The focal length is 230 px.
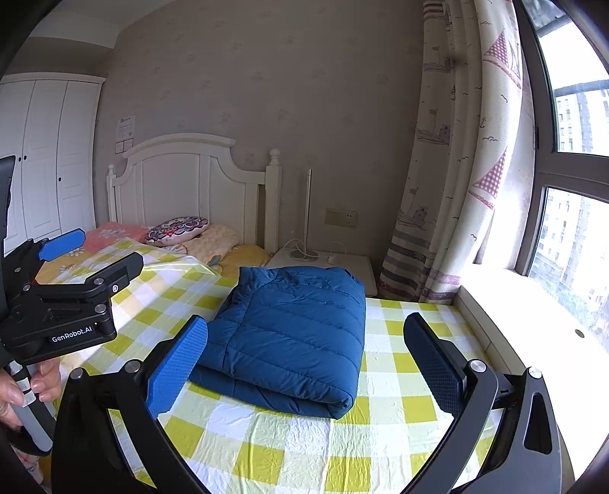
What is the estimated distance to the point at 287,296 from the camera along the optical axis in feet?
1.36

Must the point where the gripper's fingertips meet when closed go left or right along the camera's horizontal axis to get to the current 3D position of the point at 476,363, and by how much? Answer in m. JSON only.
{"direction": "right", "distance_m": 0.063}

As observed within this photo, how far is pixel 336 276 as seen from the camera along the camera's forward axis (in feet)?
1.66

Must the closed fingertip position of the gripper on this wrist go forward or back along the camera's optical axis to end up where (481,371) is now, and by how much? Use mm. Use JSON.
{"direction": "back", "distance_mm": 70}

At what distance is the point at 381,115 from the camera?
3.609ft

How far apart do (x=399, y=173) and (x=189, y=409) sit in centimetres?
133.5

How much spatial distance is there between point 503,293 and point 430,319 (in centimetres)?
27.9

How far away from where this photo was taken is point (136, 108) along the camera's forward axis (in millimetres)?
1228

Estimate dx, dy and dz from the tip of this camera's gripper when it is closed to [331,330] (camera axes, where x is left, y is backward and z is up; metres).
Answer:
(-0.039, -0.217, -0.084)

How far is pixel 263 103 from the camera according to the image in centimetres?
116.2

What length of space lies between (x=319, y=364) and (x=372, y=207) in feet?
3.66

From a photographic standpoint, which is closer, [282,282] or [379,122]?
[282,282]

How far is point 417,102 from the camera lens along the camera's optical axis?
1.03 meters

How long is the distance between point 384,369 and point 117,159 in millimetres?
2187

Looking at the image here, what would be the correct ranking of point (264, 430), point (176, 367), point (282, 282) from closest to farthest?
point (176, 367) → point (264, 430) → point (282, 282)

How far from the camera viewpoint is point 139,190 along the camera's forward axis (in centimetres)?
139.8

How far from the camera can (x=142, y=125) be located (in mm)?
1268

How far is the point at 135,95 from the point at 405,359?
7.413 feet

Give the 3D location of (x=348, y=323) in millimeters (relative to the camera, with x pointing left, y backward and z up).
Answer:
(-69, -371, -117)

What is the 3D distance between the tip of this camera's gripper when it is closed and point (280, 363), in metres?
0.19

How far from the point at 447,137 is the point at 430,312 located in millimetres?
753

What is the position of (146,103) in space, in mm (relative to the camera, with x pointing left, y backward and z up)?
(1202, -1212, 1124)

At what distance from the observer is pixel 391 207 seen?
1250 mm

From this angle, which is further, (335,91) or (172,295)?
(335,91)

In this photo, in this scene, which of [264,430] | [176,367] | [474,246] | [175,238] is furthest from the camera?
[175,238]

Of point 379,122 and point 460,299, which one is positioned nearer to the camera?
point 460,299

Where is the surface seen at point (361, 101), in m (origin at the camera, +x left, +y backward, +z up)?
(-0.310, -1.092, 0.831)
